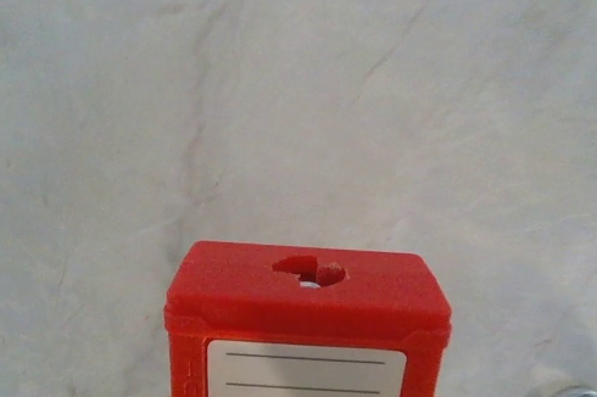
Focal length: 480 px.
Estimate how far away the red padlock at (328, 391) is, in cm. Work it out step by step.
Actual span ≈ 3.6 cm
Edge pixels: (172, 386), (432, 395)
Span in the image = √((432 − 172)² + (395 − 386)²) = 260 px
Distance from the camera = focal length × actual span / span in the image = 480 × 3.6 / 260 = 6.6 cm
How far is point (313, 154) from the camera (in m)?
0.18
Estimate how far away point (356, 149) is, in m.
0.18
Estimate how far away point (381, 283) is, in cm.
6.8
